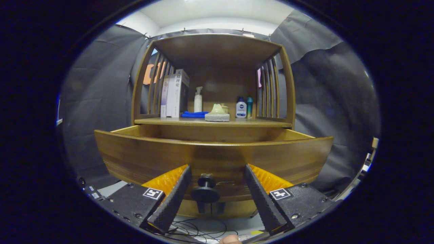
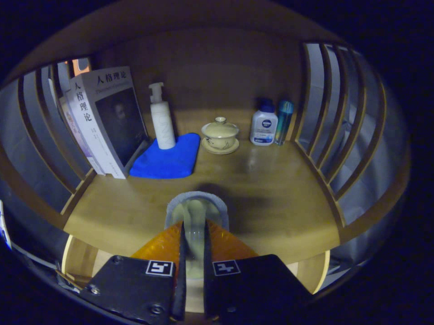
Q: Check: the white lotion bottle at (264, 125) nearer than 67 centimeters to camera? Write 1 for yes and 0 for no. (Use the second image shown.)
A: 1
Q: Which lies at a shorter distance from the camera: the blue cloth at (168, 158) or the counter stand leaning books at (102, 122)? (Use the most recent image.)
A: The counter stand leaning books.
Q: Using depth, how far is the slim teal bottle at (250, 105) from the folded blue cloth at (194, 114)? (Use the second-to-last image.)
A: 33.7 centimeters.
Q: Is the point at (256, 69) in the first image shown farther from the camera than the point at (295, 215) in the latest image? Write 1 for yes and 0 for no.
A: 1
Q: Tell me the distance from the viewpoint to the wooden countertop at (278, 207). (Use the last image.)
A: 21.8 centimeters.
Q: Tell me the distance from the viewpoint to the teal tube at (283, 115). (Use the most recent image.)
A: 31.6 centimeters.
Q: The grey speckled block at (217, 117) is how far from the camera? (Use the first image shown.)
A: 30.0 centimeters.
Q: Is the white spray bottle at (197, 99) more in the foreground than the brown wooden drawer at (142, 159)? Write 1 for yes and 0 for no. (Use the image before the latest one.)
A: 0
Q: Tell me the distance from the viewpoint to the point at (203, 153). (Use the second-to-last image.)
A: 13.7 centimeters.
